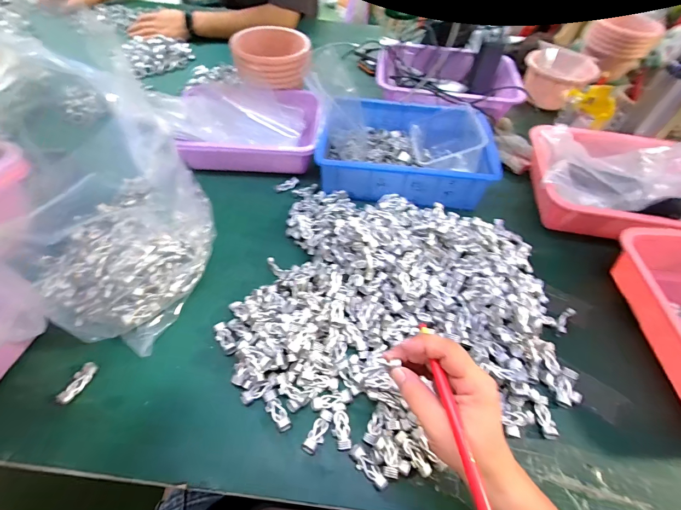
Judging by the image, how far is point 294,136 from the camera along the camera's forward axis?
0.668m

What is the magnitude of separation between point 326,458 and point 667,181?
0.586 meters

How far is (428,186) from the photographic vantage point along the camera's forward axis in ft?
1.807

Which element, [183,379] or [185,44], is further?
[185,44]

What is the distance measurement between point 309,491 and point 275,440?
62 mm

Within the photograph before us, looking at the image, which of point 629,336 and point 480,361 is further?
point 629,336

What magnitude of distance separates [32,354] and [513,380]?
1.845 feet

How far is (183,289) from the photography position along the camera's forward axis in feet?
1.478

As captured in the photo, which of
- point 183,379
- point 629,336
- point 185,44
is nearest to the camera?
point 183,379

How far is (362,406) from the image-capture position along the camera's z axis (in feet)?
1.260

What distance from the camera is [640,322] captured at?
449mm

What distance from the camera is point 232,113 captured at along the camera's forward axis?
0.647m

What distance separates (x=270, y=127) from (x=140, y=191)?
0.268 metres

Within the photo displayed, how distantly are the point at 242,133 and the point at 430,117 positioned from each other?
357 millimetres

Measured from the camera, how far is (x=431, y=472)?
0.347 meters

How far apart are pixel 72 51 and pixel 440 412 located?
122.9 cm

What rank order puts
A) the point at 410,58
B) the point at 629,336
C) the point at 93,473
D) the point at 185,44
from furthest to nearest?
the point at 185,44 > the point at 410,58 > the point at 629,336 > the point at 93,473

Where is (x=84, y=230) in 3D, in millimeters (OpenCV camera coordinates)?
(-352, -34, 463)

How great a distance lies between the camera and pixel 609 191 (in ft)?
1.684

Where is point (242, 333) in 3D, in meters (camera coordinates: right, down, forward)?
(-0.121, 0.097, 0.417)

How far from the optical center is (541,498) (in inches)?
10.15

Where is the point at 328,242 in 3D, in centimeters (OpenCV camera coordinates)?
(-1.7, -1.7, 47.4)

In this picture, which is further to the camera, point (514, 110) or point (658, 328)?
point (514, 110)
